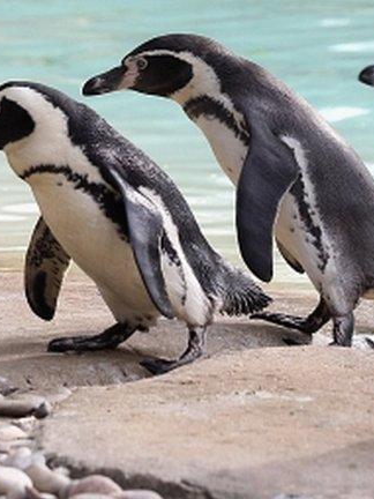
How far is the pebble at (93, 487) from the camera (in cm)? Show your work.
Edges: (64, 492), (122, 488)
Actual size ≈ 9.5 cm
Size in pixels = √((122 - 64)² + (492 - 488)²) = 58 px
Focal length ≈ 3850 px
Depth = focal length × actual size / size in pixels = 3850 × 9.5 / 58 = 630.6 cm
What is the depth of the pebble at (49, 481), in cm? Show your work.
Edges: (24, 469), (67, 486)
Actual size ≈ 7.8 cm
Size in pixels = √((67 - 24)² + (486 - 469)²) = 46 px
Depth = focal length × actual size / size in pixels = 3850 × 7.8 / 46 = 652.8 cm
